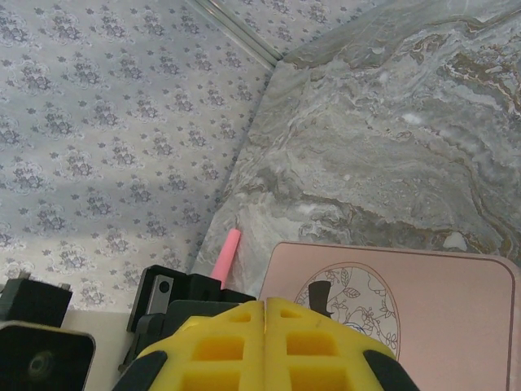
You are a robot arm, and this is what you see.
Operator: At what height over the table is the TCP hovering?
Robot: 25.7 centimeters.
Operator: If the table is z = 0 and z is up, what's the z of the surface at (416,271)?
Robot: 8.5 centimeters.
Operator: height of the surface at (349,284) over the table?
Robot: 8.5 centimeters.
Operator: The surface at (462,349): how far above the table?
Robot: 8.5 centimeters.
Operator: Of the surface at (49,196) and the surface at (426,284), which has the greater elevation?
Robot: The surface at (49,196).
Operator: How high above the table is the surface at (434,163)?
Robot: 0.0 centimeters.
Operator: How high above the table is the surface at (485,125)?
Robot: 0.0 centimeters.
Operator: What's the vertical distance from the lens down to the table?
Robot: 32.2 centimeters.
